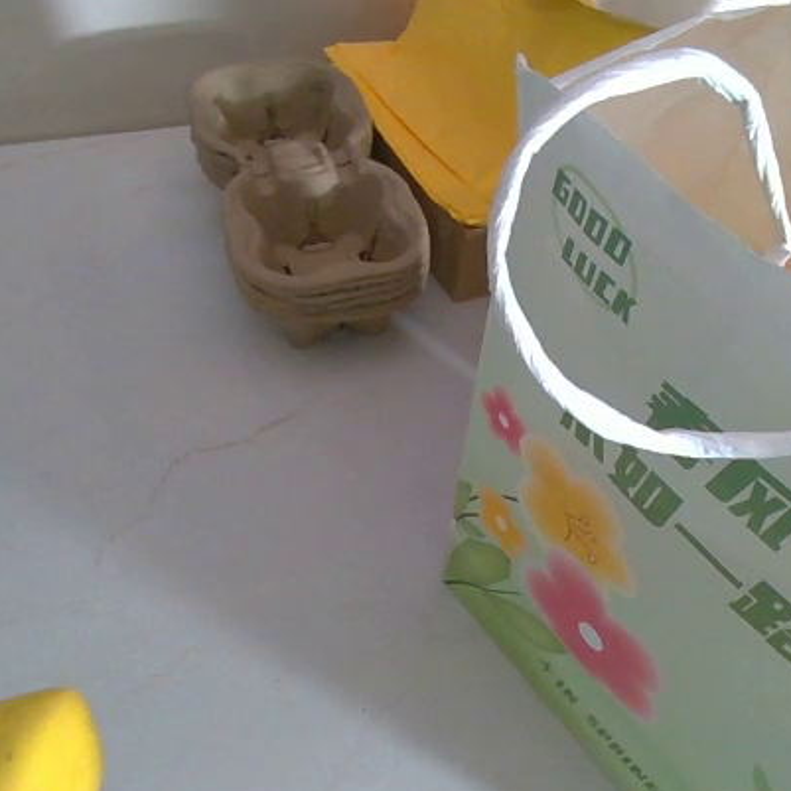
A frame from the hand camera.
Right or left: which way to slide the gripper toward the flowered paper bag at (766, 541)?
Right.
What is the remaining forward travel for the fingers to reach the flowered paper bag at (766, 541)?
Around 7.5 cm.
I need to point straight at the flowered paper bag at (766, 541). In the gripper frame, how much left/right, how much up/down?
6.3 cm right; 2.2 cm down.
